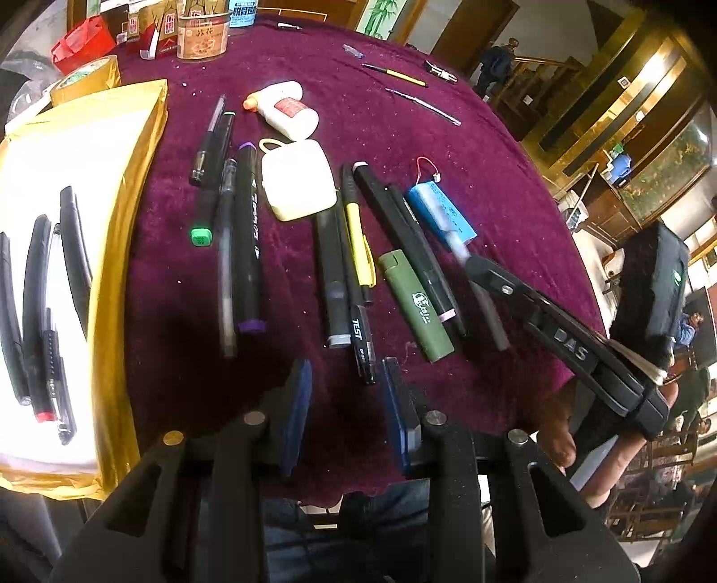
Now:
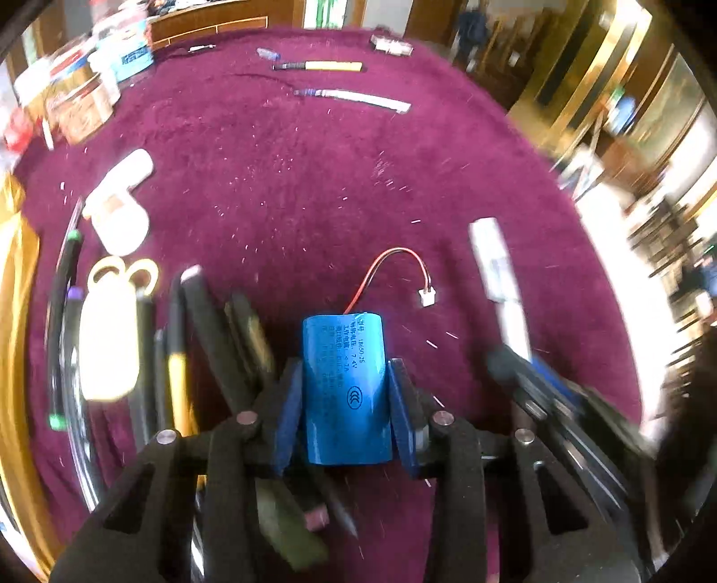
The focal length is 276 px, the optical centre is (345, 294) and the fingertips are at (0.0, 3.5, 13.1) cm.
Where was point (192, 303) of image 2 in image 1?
[367, 178]
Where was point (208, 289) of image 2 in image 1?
[375, 176]
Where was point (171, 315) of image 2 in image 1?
[348, 182]
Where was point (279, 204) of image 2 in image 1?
[399, 152]
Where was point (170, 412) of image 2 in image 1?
[350, 235]
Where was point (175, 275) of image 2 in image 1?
[344, 162]
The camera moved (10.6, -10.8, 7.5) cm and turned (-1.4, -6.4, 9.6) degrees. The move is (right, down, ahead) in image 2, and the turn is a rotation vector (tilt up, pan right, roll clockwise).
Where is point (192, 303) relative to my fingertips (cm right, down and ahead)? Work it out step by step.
Match in image 1: (367, 178)
Lens distortion: too large to triangulate
Depth by eye: about 13.1 cm
Right of the camera: about -8.1 cm
Down from the camera: about 0.5 cm
From the fingertips = (right, down, depth) - fingertips = (-8.1, 0.5, 13.1) - (0.0, 3.5, 13.1) = (-8.1, -3.0, 0.0) cm
Between the fingers? no
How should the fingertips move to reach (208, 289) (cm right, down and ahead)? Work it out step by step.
Match in image 1: (375, 176)
Lens distortion: too large to triangulate
Depth by eye: about 13.8 cm
Right of the camera: about -7.5 cm
Down from the camera: about -0.3 cm
From the fingertips = (right, down, depth) - fingertips = (-7.5, -0.3, 13.8) - (0.0, 3.5, 13.1) = (-7.5, -3.8, 0.7) cm
Between the fingers? no
